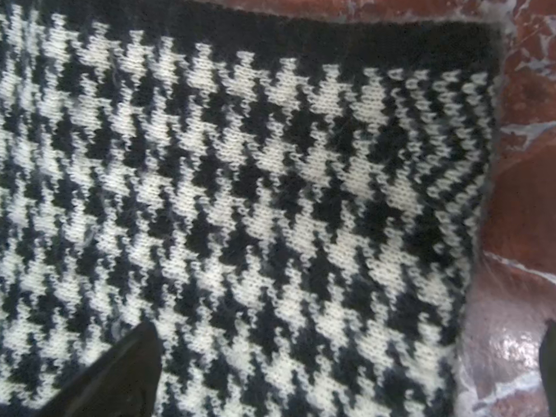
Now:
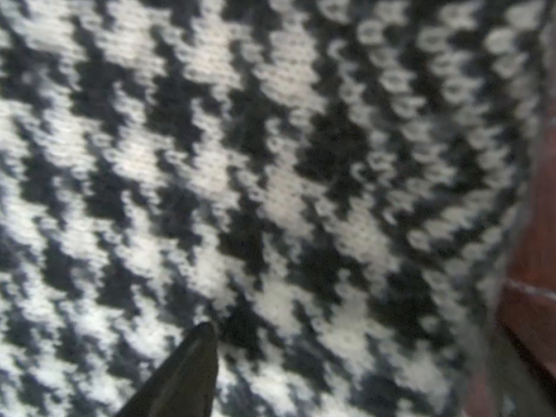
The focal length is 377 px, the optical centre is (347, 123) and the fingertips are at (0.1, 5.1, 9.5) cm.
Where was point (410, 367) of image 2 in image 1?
[427, 285]
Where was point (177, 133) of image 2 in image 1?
[300, 141]
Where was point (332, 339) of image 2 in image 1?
[379, 272]
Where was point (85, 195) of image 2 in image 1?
[233, 180]
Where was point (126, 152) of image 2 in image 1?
[266, 153]
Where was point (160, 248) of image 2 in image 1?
[273, 216]
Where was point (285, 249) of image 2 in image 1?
[355, 209]
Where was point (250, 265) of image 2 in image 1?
[331, 224]
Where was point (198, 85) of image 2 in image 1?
[317, 114]
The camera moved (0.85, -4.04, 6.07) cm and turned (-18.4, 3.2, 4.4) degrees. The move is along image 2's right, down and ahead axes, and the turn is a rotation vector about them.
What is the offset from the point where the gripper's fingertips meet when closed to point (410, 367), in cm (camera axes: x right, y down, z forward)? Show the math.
Same point in image 1: (427, 285)
Lens distortion: small
With the camera's turn undone = (427, 285) rotated by (18.4, -3.2, -4.4) degrees = (407, 149)
Disparity in y = 149 - 367 = -218 px
Pixels from centre = 149 - 123 = 26 px
Depth = (focal length * move down - pixels from centre * move ahead) / disparity = (377 * (-4.04) - 26 * 6.07) / (-218) = (-1523.08 - 157.82) / (-218) = -1680.9 / (-218) = 7.7 cm
Right of the camera ~ 1.3 cm
Down from the camera ~ 4.7 cm
Offset = (right, down, depth) - fingertips = (1.3, 4.7, 7.7) - (0.1, 5.1, 9.5) = (1.2, -0.4, -1.8) cm
Would the fingertips close on that exact spot? maybe
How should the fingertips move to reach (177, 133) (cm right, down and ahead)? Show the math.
Same point in image 1: (300, 141)
Lens distortion: small
With the camera's turn undone = (300, 141) rotated by (18.4, -3.2, -4.4) degrees = (273, 22)
Disparity in y = 22 - 133 = -111 px
Pixels from centre = 22 - 123 = -101 px
Depth = (focal length * move down - pixels from centre * move ahead) / disparity = (377 * (-4.04) - (-101) * 6.07) / (-111) = (-1523.08 - (-613.07)) / (-111) = -910.01 / (-111) = 8.2 cm
Right of the camera = (x - centre x) * depth / focal length = (177 - 347) * 8.2 / 377 = -3.7 cm
Down from the camera = (y - centre y) * depth / focal length = (133 - 123) * 8.2 / 377 = 0.2 cm
Offset = (right, down, depth) - fingertips = (-3.7, 0.2, 8.2) - (0.1, 5.1, 9.5) = (-3.8, -4.9, -1.3) cm
Would the fingertips close on that exact spot? no
